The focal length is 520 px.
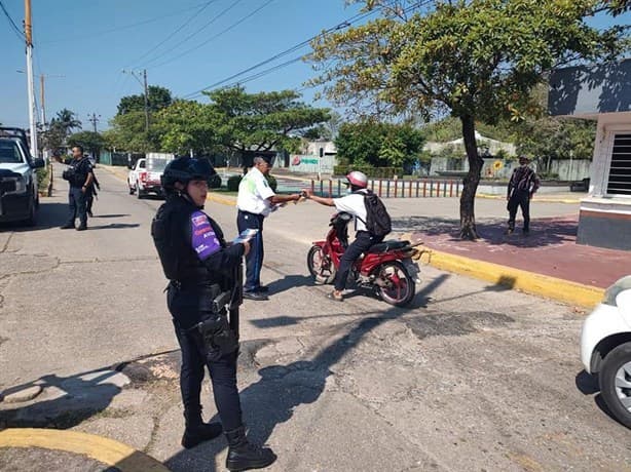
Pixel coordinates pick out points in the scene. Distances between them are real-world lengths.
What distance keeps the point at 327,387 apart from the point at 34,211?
10.8 m

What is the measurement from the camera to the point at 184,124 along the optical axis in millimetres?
23781

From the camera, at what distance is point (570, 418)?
372 cm

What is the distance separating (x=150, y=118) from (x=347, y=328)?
5684 centimetres

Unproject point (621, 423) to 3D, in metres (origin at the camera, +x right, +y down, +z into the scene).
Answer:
(2.13, 1.30, 3.62)

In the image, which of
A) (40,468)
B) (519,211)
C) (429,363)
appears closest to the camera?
(40,468)

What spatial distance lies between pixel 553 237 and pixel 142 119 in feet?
178

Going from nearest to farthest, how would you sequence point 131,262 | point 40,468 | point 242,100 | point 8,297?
1. point 40,468
2. point 8,297
3. point 131,262
4. point 242,100

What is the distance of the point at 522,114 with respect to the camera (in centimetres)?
930

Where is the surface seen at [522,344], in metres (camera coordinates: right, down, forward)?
(2.09, 1.10, 5.26)

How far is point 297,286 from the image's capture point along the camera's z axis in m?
7.37

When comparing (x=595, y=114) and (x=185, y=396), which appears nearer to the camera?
(x=185, y=396)

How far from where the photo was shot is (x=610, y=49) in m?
9.52

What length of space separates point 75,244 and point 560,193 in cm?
2888

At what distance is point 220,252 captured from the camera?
2.79 meters

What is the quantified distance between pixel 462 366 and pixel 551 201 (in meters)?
23.6

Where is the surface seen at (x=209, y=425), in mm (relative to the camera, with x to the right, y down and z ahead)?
(-673, 1200, 3293)

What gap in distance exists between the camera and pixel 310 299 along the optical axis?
6.70m

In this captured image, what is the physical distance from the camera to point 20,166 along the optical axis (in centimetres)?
1166

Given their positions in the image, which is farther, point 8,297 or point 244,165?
point 244,165

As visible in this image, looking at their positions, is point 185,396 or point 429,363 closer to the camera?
point 185,396

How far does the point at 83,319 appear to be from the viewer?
220 inches

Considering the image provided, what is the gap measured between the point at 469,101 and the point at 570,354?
5.72 metres
